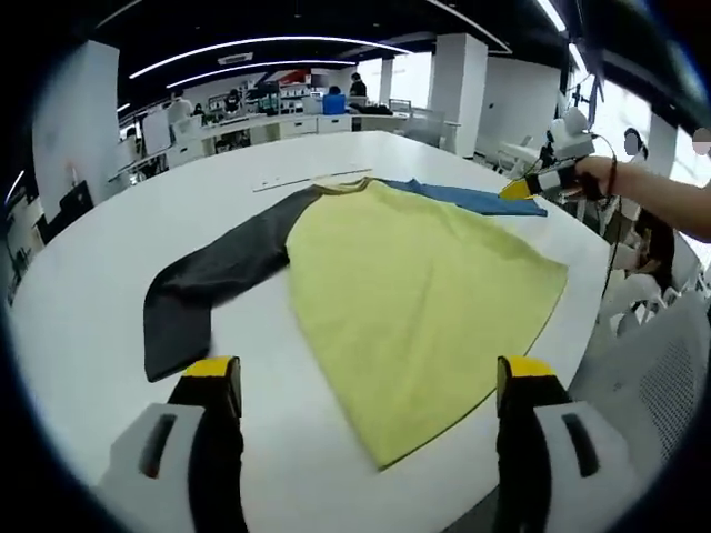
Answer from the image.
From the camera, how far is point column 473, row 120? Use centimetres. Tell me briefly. Point column 473, row 120 is at a depth of 358.7 cm.
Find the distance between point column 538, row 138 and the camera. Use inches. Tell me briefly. The range from the camera to point column 538, row 138 is 124.8 in.
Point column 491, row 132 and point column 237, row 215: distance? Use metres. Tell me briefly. As the crow flies, point column 491, row 132 to point column 237, row 215 is 5.415 m.
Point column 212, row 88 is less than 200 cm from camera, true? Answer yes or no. no
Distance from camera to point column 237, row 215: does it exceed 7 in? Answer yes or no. yes
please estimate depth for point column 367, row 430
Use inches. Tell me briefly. The camera is separated from point column 367, row 430 by 5.2 in.
